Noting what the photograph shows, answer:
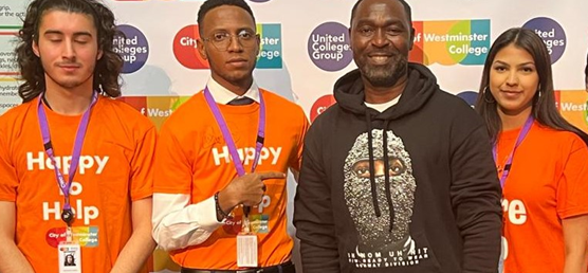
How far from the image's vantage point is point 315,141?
2.16 metres

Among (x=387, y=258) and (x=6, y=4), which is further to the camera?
(x=6, y=4)

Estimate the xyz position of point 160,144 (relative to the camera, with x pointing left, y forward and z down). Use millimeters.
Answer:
(511, 2449, 32)

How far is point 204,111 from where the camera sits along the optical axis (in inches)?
97.1

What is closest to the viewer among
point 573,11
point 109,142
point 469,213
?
point 469,213

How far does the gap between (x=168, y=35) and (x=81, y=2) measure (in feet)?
2.65

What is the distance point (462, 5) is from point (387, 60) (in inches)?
50.1

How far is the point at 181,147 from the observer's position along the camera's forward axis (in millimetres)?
2406

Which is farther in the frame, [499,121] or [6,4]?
[6,4]

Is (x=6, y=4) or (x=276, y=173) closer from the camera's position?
(x=276, y=173)

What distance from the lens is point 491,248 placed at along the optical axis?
6.34 feet

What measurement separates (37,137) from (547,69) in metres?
1.84

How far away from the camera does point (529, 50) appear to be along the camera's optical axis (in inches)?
87.1

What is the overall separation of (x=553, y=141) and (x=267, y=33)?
1.57 meters

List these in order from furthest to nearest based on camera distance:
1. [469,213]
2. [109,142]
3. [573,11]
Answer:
[573,11] > [109,142] > [469,213]

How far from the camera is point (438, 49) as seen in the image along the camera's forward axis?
3145 millimetres

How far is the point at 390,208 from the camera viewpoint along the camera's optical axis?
199cm

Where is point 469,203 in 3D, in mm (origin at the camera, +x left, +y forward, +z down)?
(-555, 1975, 213)

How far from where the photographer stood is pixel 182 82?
10.6 ft

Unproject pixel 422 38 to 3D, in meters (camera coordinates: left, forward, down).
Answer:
(-0.64, 3.15, -0.48)

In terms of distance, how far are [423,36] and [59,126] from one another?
1.76 metres

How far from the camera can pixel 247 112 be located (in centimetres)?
248

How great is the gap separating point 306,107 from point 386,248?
136cm
